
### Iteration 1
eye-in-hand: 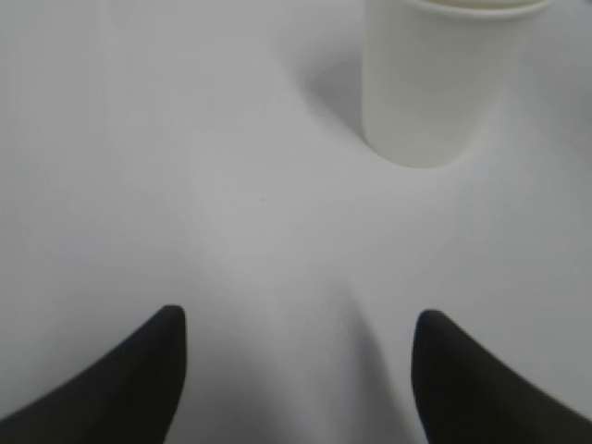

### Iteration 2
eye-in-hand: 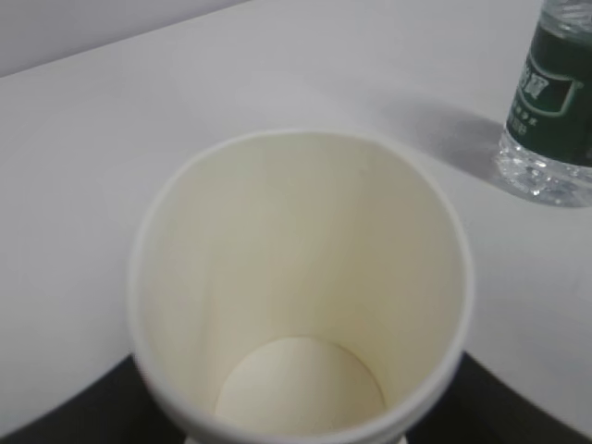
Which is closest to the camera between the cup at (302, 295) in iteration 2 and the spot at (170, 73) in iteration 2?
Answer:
the cup at (302, 295) in iteration 2
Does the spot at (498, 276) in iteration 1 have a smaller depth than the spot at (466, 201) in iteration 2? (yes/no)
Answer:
yes
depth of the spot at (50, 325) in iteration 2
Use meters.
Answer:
0.173 m
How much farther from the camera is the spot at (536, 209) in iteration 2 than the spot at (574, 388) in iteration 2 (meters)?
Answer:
0.070 m
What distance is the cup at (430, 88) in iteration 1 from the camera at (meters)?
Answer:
0.172 m
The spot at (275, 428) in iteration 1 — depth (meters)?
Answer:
0.139 m
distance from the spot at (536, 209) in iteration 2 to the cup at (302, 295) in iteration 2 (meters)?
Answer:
0.140 m
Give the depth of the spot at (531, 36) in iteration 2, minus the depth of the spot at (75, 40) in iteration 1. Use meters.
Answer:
0.128 m
